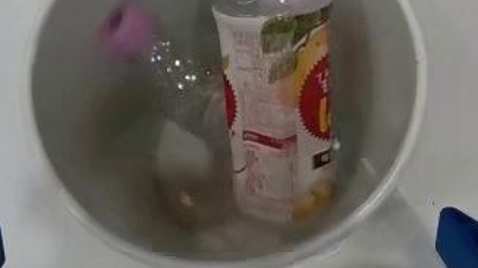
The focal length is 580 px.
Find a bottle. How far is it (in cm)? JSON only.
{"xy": [273, 27], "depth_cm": 30.6}
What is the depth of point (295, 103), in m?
0.323
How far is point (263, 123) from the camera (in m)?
0.330
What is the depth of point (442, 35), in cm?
53.2
